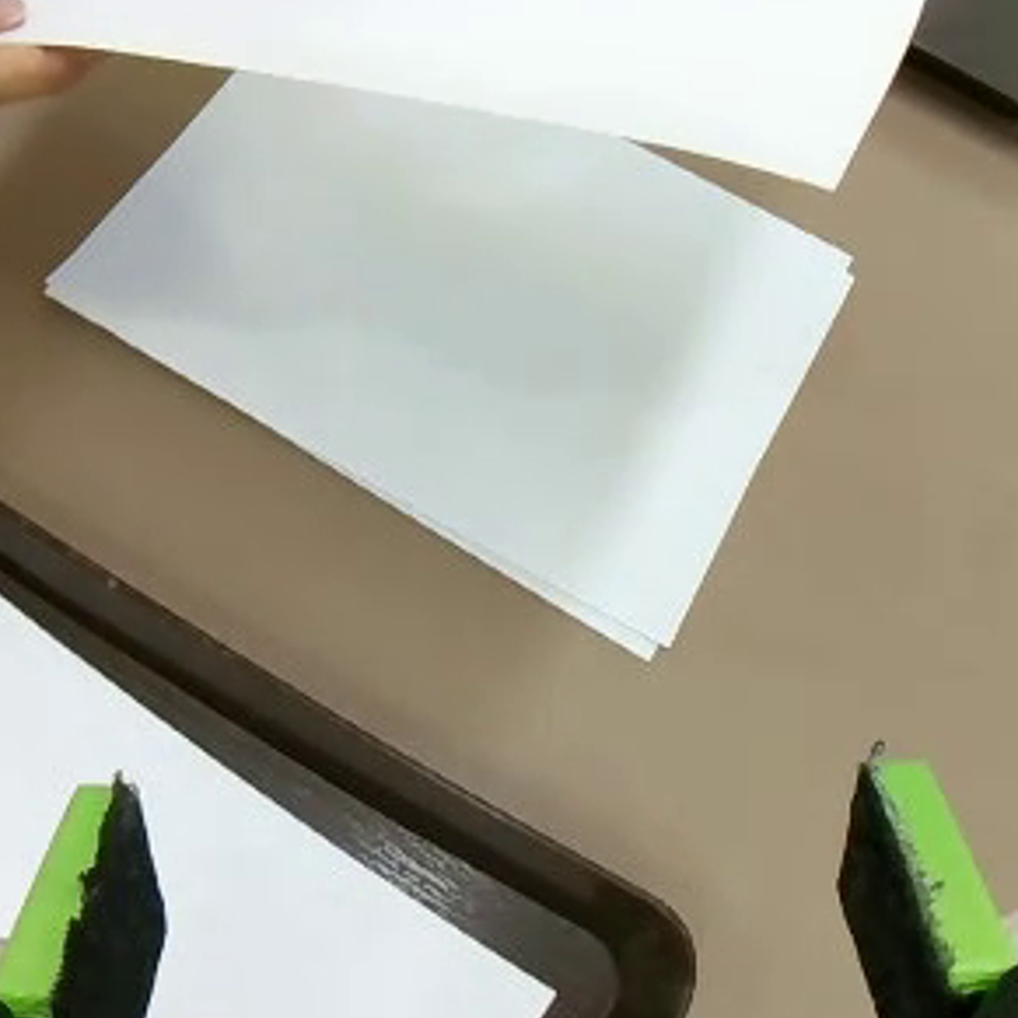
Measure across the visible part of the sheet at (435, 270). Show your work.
True size: about 29.2 cm
Endpoints: (194, 127), (756, 462)
Size in the image = sqrt((756 - 194)^2 + (462 - 127)^2) = 654 px
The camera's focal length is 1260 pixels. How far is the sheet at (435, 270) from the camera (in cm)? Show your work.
Distance from the camera = focal length * true size / size in the image = 1260 * 29.2 / 654 = 56.3 cm
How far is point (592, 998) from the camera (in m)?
0.419
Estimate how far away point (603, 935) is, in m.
0.427
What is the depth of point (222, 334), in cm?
51.8
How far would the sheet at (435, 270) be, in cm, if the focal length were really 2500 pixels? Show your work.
Distance from the camera = focal length * true size / size in the image = 2500 * 29.2 / 654 = 111.6 cm
